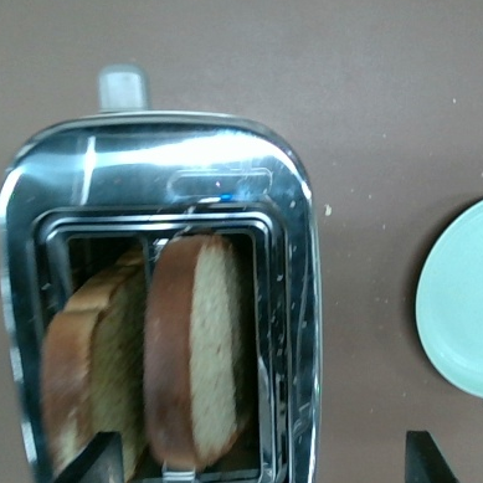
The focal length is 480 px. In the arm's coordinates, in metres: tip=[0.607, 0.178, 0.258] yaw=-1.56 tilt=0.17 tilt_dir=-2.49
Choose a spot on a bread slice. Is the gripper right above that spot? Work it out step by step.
Bread slice: pixel (199, 391)
Spot straight below the gripper: (258, 346)
Offset right in the picture: about -0.025 m
Offset up in the picture: about 0.002 m
Picture right, in the arm's axes = (cos(yaw), sin(yaw)) = (cos(-1.56), sin(-1.56)) = (0.011, -1.000)
Picture up, in the arm's axes = (-sin(yaw), cos(yaw)) = (1.000, 0.011)
Move = offset right * picture right + offset up * picture up = -0.025 * (0.011, -1.000) + 0.002 * (1.000, 0.011) = (0.002, 0.025) m
Target = tip + move = (0.607, 0.178) + (0.002, 0.025) = (0.609, 0.203) m
Distance to move = sqrt(0.002^2 + 0.025^2) = 0.025 m
Lined up (within 0.02 m)? 0.025 >= 0.02, so no
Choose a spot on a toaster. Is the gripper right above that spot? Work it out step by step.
Toaster: pixel (116, 180)
Spot straight below the gripper: (258, 346)
Offset right in the picture: about -0.061 m
Offset up in the picture: about 0.086 m
Picture right, in the arm's axes = (cos(yaw), sin(yaw)) = (cos(-1.56), sin(-1.56)) = (0.011, -1.000)
Picture up, in the arm's axes = (-sin(yaw), cos(yaw)) = (1.000, 0.011)
Move = offset right * picture right + offset up * picture up = -0.061 * (0.011, -1.000) + 0.086 * (1.000, 0.011) = (0.085, 0.062) m
Target = tip + move = (0.607, 0.178) + (0.085, 0.062) = (0.692, 0.240) m
Distance to move = sqrt(0.085^2 + 0.062^2) = 0.105 m
Lined up (within 0.02 m)? 0.105 >= 0.02, so no
